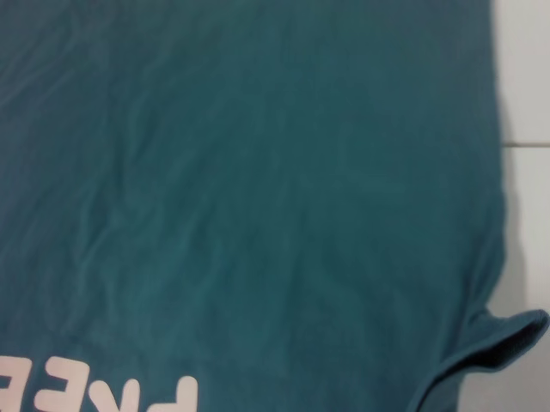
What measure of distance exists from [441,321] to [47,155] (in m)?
0.316

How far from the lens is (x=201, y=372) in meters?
0.313

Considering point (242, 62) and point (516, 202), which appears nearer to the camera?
point (516, 202)

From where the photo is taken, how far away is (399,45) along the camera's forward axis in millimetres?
390

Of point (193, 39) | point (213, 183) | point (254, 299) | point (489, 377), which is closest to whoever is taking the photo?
point (489, 377)

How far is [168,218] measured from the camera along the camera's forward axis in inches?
14.44

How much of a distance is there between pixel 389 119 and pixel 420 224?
8.2 centimetres

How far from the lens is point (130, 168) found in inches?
15.47

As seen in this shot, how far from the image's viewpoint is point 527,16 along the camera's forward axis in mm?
379

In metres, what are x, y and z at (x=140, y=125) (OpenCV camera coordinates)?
(-0.109, -0.065, 0.409)

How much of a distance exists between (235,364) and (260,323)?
0.028 meters

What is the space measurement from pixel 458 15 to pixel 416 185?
146 mm

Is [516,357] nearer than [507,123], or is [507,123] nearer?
[516,357]

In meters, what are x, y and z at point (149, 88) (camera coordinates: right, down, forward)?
(-0.106, -0.098, 0.424)

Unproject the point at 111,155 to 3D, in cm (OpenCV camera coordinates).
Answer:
(-12.9, -4.1, 40.2)

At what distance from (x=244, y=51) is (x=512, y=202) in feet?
0.767

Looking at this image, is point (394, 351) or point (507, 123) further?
point (507, 123)

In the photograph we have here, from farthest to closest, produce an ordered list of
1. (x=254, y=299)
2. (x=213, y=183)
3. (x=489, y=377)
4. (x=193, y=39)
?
1. (x=193, y=39)
2. (x=213, y=183)
3. (x=254, y=299)
4. (x=489, y=377)

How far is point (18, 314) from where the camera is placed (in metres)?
0.358

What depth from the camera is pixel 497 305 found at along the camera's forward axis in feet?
0.976

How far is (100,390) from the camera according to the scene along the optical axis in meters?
0.323

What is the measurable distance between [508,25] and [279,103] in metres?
0.174

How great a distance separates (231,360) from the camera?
31.2 centimetres
